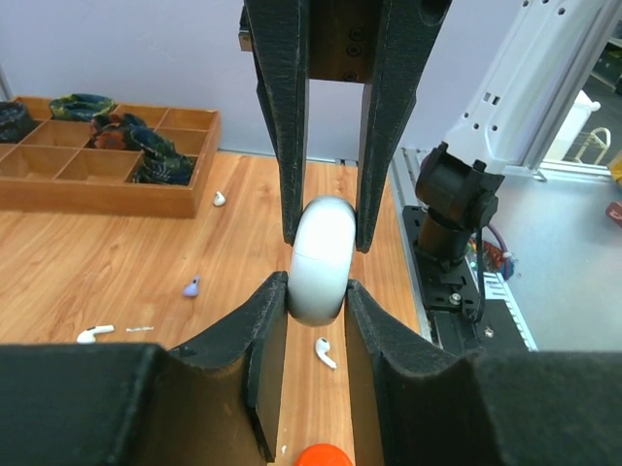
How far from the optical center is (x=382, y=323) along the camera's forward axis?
0.094 m

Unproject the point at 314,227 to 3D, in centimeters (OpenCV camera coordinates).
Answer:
(-0.1, -0.3, 12.5)

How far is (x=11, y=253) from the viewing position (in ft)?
1.439

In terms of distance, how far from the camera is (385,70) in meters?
0.113

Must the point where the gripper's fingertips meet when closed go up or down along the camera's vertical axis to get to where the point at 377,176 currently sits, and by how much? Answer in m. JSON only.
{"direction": "up", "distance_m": 0.038}

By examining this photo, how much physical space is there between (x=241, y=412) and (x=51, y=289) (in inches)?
17.27

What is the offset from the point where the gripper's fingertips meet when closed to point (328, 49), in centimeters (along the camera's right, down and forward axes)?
(0.5, -9.4, 0.4)

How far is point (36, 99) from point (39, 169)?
187 mm

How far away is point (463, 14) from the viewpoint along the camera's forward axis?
62.1cm

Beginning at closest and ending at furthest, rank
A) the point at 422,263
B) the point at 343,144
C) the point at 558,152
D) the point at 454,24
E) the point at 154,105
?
the point at 422,263
the point at 454,24
the point at 154,105
the point at 343,144
the point at 558,152

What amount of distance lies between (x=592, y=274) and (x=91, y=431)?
2.084 ft

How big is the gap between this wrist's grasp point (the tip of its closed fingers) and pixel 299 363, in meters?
0.247

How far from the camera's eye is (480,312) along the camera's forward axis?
428mm

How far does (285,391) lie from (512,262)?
0.360m

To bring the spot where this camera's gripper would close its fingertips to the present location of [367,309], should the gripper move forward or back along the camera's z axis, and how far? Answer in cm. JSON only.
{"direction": "back", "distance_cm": 4.4}

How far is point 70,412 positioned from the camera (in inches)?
1.19

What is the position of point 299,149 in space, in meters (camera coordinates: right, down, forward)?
(-0.006, -0.028, 0.123)

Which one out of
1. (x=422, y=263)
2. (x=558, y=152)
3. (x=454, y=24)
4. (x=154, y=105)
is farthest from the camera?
(x=558, y=152)

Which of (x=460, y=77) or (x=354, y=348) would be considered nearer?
(x=354, y=348)

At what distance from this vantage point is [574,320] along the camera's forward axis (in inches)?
17.79

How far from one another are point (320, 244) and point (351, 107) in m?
0.643

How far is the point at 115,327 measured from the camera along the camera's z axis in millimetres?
379

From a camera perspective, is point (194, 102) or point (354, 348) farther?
point (194, 102)

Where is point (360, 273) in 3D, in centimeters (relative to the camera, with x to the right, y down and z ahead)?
(5.4, 4.6, 47.7)

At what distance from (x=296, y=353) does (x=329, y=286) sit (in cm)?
27.9

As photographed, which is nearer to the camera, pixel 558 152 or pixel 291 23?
pixel 291 23

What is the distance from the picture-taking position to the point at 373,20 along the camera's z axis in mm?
138
